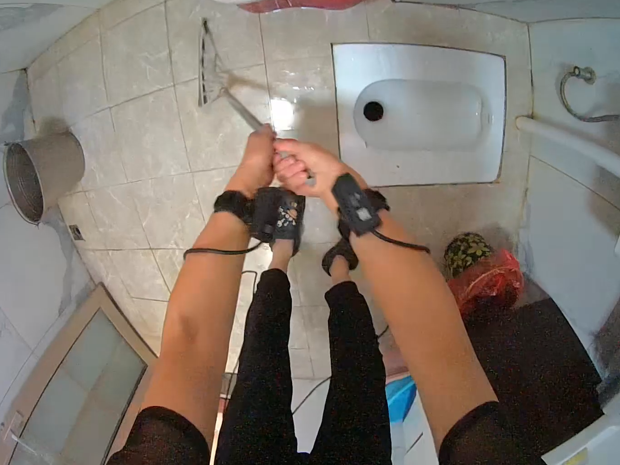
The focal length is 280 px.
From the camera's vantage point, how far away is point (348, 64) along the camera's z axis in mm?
676

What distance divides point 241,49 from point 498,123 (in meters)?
0.830

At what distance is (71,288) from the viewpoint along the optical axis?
0.963 m

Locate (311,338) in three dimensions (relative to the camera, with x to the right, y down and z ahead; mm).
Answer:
(9, 480, 1204)

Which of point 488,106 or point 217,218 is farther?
point 488,106

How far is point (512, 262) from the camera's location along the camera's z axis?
0.702 m

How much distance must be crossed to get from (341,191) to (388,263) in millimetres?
100

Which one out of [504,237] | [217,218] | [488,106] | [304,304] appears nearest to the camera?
[217,218]

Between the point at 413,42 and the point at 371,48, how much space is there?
0.130 meters

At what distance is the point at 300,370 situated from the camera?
54.82 inches

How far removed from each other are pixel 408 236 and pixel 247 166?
2.258ft

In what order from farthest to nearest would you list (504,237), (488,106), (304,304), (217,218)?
1. (304,304)
2. (504,237)
3. (488,106)
4. (217,218)

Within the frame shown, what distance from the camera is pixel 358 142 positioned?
0.799 meters

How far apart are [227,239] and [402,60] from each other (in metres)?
0.700

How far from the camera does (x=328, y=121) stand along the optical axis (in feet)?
2.464

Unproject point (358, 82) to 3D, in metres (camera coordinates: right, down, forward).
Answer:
(0.141, -0.428, 0.711)

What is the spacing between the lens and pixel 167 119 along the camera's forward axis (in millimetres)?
756

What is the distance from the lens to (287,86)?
70.8 cm

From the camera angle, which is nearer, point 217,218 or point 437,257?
point 217,218

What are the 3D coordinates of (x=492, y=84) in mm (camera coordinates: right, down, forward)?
(577, -449, 646)

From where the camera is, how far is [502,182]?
2.603ft

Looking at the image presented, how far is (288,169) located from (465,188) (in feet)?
2.303
